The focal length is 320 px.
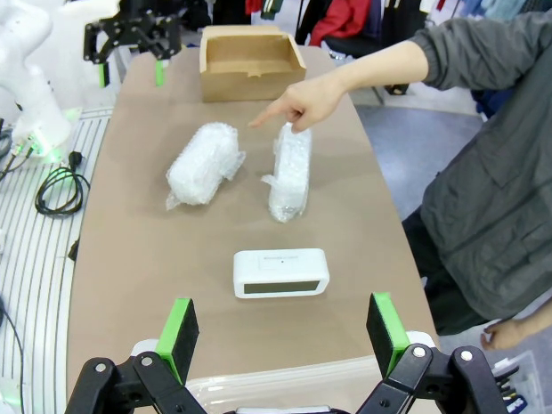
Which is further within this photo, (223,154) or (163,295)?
(223,154)

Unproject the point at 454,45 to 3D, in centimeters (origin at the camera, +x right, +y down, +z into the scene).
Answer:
(30.0, -27.3, 44.3)

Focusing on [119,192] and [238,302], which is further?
[119,192]

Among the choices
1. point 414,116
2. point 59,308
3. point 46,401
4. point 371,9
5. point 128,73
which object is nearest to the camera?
point 46,401

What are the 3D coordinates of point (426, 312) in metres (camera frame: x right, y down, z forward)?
(0.254, 0.178, 0.489)

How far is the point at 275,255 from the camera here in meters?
0.45

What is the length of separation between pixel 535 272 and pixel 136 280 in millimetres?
707

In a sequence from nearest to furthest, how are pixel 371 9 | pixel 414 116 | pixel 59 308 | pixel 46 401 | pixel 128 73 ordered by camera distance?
pixel 46 401, pixel 59 308, pixel 128 73, pixel 371 9, pixel 414 116

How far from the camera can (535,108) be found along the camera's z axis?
0.41 meters

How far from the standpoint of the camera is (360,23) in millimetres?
2050

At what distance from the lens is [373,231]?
1.884 ft

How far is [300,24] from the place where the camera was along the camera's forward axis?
7.231 feet

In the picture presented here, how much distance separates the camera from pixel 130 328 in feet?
1.43

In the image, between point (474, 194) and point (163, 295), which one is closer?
point (163, 295)

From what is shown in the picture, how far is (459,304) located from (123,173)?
0.81 meters

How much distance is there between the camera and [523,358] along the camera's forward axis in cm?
122.1

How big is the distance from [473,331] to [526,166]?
1.26 metres

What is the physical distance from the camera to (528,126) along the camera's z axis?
0.43 metres

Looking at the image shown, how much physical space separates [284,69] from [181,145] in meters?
0.38

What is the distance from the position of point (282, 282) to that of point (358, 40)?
7.056 feet

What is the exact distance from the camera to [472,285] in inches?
23.27

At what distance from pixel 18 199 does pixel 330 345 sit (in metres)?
0.86

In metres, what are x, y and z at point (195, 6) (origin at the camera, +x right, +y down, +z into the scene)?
(-0.730, -1.818, 2.495)
